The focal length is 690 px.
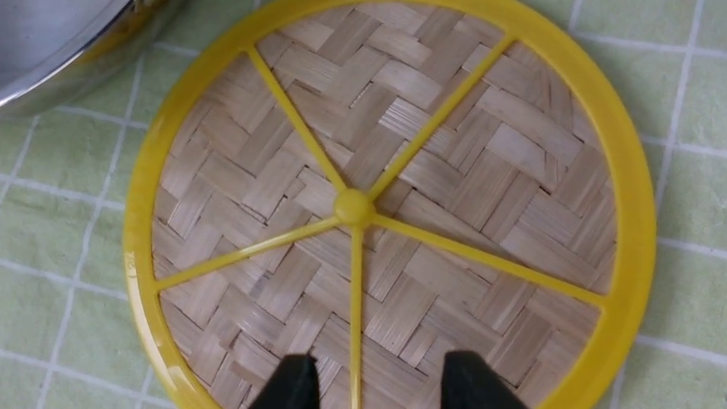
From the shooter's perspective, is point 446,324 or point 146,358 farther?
point 146,358

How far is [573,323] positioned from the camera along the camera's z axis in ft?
0.863

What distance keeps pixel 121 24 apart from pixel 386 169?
119 mm

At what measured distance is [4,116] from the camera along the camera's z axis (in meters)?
0.287

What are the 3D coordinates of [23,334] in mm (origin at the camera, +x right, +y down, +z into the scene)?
(-161, 62, 325)

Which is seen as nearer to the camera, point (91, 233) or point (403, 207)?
point (403, 207)

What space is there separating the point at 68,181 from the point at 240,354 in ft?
0.427

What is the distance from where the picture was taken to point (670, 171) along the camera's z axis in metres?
0.284

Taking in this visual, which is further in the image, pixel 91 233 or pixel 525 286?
pixel 91 233

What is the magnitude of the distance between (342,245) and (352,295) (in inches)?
0.81

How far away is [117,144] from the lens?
0.335 meters

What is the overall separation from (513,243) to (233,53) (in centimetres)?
15.0

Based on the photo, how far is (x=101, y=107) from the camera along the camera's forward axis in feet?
1.114

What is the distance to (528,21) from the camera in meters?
0.290

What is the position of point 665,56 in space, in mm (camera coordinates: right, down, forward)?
(126, -62, 293)

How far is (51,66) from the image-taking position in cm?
26.7

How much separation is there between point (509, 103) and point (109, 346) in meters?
0.208

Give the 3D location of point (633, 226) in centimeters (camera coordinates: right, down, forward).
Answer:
(10.3, 0.8, 26.7)

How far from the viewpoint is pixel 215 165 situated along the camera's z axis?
29.9 centimetres

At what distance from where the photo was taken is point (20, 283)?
1.084 feet

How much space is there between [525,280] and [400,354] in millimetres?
56
